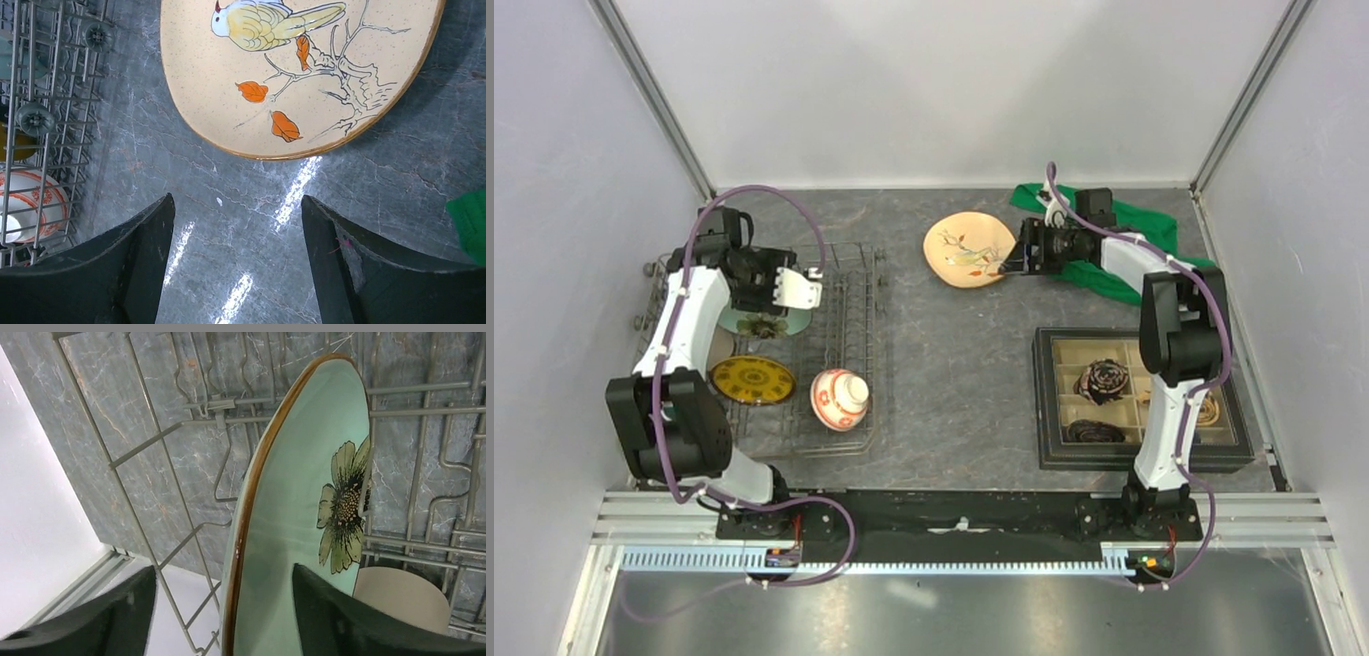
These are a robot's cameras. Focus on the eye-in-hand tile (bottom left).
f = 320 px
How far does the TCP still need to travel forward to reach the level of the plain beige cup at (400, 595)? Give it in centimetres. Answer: 3.5 cm more.
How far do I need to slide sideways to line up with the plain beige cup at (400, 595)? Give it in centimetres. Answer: I'd say 13.2 cm to the right.
